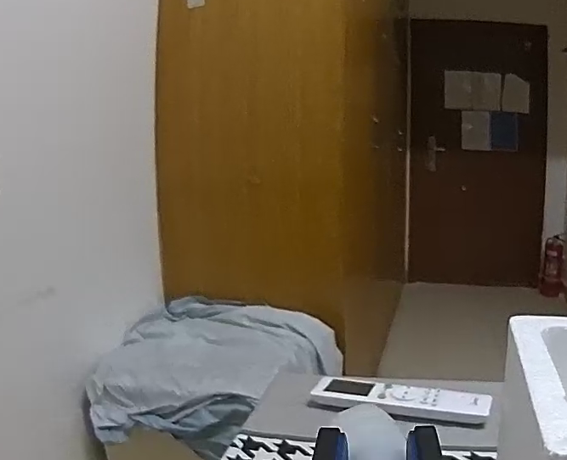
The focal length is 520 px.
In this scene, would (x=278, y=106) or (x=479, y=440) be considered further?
(x=278, y=106)

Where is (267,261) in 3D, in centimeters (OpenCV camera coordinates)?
(-4.8, 9.4, 155.8)

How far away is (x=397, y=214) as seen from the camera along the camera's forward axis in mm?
3182

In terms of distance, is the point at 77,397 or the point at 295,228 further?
the point at 295,228

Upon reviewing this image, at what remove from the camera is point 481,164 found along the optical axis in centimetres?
371.5

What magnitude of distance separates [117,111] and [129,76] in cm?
12.4

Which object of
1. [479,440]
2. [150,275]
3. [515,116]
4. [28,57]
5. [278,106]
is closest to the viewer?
[479,440]

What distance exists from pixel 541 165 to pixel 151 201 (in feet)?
10.095

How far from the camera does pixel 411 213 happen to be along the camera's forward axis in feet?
12.855

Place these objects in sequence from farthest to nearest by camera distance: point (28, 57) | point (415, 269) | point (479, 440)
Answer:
point (415, 269) > point (28, 57) > point (479, 440)

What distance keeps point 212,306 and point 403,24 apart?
255.6cm

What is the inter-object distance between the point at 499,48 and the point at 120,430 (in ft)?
11.923

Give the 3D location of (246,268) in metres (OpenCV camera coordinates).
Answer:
(-0.111, 0.115, 1.582)

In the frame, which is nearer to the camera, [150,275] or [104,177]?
[104,177]

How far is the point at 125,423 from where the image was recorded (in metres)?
1.134

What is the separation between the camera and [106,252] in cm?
137.3

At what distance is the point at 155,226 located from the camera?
1628 millimetres

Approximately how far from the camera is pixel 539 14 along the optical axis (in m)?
3.407

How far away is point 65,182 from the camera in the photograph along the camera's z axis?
1196mm

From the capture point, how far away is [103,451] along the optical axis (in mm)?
1289

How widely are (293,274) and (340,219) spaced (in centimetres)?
21.6

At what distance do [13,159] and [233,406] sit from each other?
0.724 metres

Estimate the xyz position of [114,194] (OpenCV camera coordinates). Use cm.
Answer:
(-47.0, -10.6, 140.0)
